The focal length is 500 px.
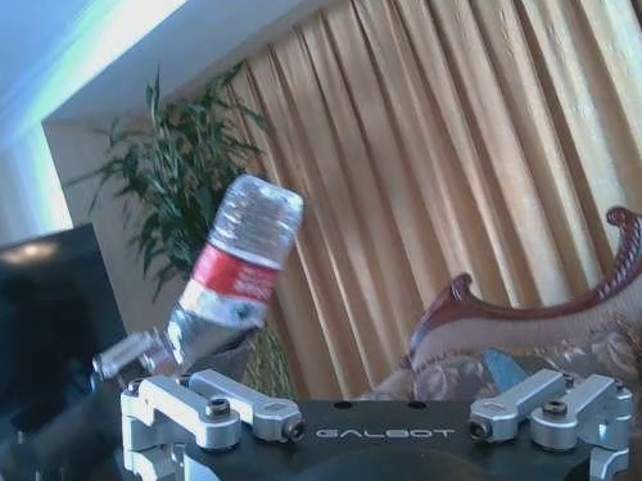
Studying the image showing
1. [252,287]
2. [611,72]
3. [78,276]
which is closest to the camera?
[252,287]

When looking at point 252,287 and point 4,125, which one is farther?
point 4,125

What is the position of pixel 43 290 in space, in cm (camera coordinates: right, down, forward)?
(-127.3, 23.0, 235.4)

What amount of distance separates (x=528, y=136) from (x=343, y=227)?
103.9 cm

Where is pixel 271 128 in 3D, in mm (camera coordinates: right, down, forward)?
(-276, -632, 2862)

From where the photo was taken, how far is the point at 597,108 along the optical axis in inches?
77.26

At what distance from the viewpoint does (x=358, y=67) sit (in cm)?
252.7

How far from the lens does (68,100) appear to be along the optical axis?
2.57 metres

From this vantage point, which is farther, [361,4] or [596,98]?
[361,4]

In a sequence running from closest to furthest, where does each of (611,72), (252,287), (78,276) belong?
(252,287) → (611,72) → (78,276)

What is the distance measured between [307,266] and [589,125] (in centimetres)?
158.4

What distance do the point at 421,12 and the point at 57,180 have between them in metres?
2.03

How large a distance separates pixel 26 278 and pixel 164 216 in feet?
2.41

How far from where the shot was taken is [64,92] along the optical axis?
2539 millimetres

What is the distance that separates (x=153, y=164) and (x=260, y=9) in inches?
33.89

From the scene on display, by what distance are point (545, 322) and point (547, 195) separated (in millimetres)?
709

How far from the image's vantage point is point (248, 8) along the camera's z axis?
2263 mm

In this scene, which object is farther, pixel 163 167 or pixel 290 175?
pixel 290 175

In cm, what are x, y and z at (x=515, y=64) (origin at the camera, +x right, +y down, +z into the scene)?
(83.7, -75.7, 211.9)

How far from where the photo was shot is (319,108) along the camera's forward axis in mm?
2685

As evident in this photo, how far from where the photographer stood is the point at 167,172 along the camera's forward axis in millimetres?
2245

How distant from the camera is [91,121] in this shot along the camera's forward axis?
9.570 ft

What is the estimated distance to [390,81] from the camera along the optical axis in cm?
244.9
